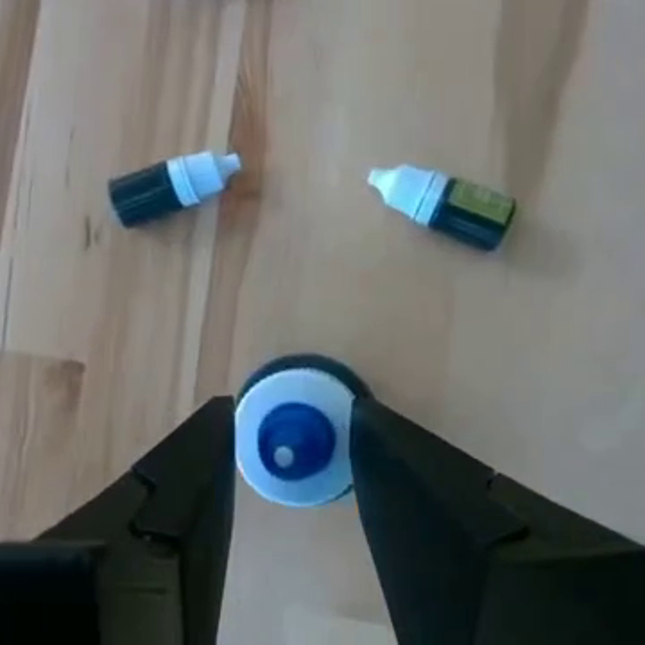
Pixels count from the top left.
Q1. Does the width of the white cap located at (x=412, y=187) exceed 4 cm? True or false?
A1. False

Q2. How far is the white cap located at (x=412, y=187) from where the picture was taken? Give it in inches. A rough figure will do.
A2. 8

